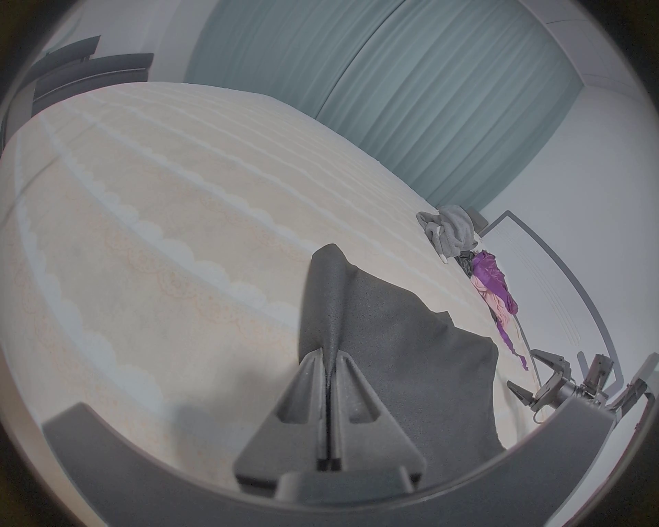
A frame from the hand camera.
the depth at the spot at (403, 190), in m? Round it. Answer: 0.78
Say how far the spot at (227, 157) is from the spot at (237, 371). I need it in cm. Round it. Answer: 24
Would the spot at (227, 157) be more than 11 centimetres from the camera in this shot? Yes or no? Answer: Yes
